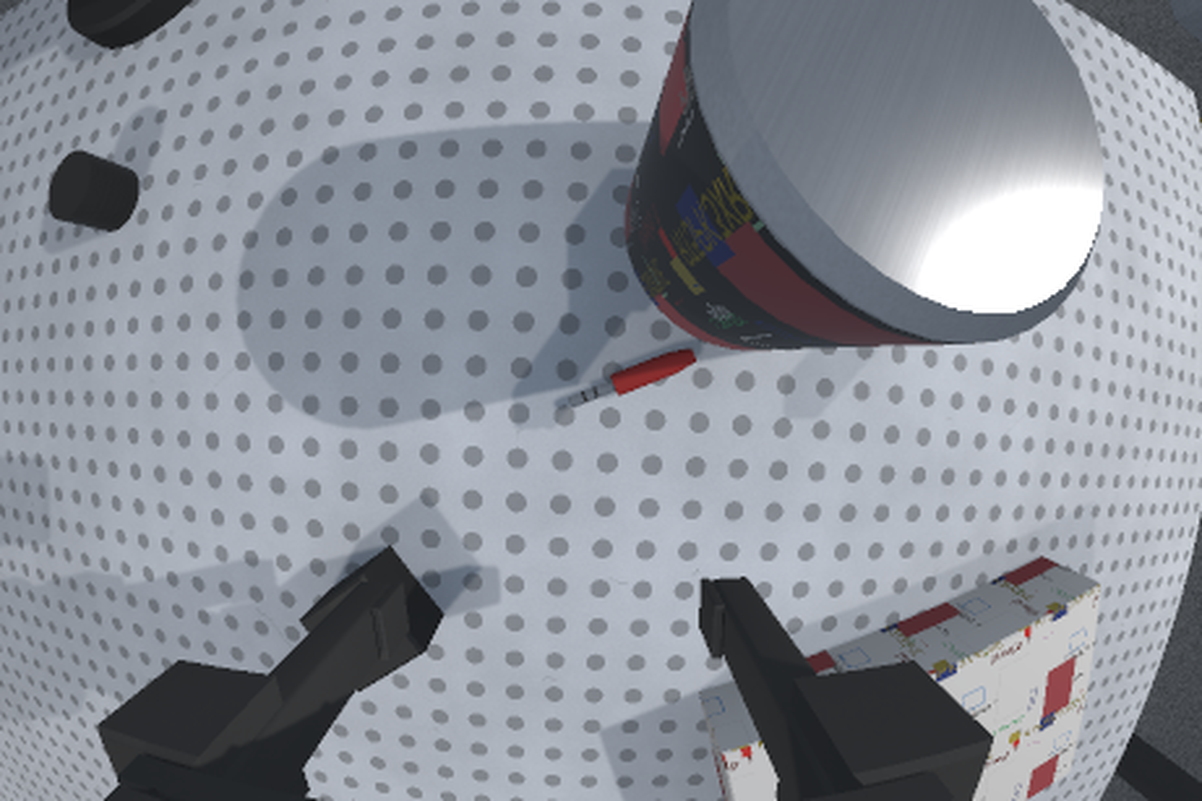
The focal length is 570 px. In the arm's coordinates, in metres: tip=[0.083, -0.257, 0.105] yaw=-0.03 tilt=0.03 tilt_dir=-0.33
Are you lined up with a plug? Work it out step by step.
Plug: pixel (637, 377)
Going straight down, the gripper lands at: (558, 530)
Error right in the picture ≈ 0.025 m
Error up in the picture ≈ 0.048 m
Picture right, in the arm's axes = (cos(yaw), sin(yaw)) = (cos(-0.03), sin(-0.03)) = (1.000, -0.030)
Picture up, in the arm's axes = (-sin(yaw), cos(yaw)) = (0.030, 1.000)
Move = error right · picture right + error up · picture up = 0.025 · (1.000, -0.030) + 0.048 · (0.030, 1.000) = (0.026, 0.047) m
Goal = tip + move = (0.083, -0.257) + (0.026, 0.047) = (0.109, -0.210) m
Length of the move = √(0.026² + 0.047²) = 0.054 m
Lined up (within 0.02 m)? 0.054 ≥ 0.02, so no
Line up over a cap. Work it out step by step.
Cap: pixel (92, 191)
Going straight down, the gripper lands at: (558, 530)
Error right in the picture ≈ -0.160 m
Error up in the picture ≈ 0.122 m
Picture right, in the arm's axes = (cos(yaw), sin(yaw)) = (cos(-0.03), sin(-0.03)) = (1.000, -0.030)
Picture up, in the arm's axes = (-sin(yaw), cos(yaw)) = (0.030, 1.000)
Move = error right · picture right + error up · picture up = -0.160 · (1.000, -0.030) + 0.122 · (0.030, 1.000) = (-0.156, 0.127) m
Goal = tip + move = (0.083, -0.257) + (-0.156, 0.127) = (-0.073, -0.130) m
Length of the move = √((-0.156)² + 0.127²) = 0.201 m
Lined up already (within 0.02 m)? 0.201 ≥ 0.02, so no
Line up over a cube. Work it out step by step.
Cube: pixel (418, 609)
Going straight down, the gripper lands at: (558, 530)
Error right in the picture ≈ -0.043 m
Error up in the picture ≈ -0.020 m
Picture right, in the arm's axes = (cos(yaw), sin(yaw)) = (cos(-0.03), sin(-0.03)) = (1.000, -0.030)
Picture up, in the arm's axes = (-sin(yaw), cos(yaw)) = (0.030, 1.000)
Move = error right · picture right + error up · picture up = -0.043 · (1.000, -0.030) + (-0.020) · (0.030, 1.000) = (-0.044, -0.019) m
Goal = tip + move = (0.083, -0.257) + (-0.044, -0.019) = (0.039, -0.276) m
Length of the move = √((-0.044)² + (-0.019)²) = 0.048 m
Lined up already (within 0.02 m)? 0.048 ≥ 0.02, so no
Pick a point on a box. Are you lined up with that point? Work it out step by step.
Box: pixel (986, 661)
Going straight down, the gripper lands at: (558, 530)
Error right in the picture ≈ 0.139 m
Error up in the picture ≈ -0.044 m
Picture right, in the arm's axes = (cos(yaw), sin(yaw)) = (cos(-0.03), sin(-0.03)) = (1.000, -0.030)
Picture up, in the arm's axes = (-sin(yaw), cos(yaw)) = (0.030, 1.000)
Move = error right · picture right + error up · picture up = 0.139 · (1.000, -0.030) + (-0.044) · (0.030, 1.000) = (0.138, -0.048) m
Goal = tip + move = (0.083, -0.257) + (0.138, -0.048) = (0.221, -0.305) m
Length of the move = √(0.138² + (-0.048)²) = 0.146 m
Lined up (within 0.02 m)? 0.146 ≥ 0.02, so no
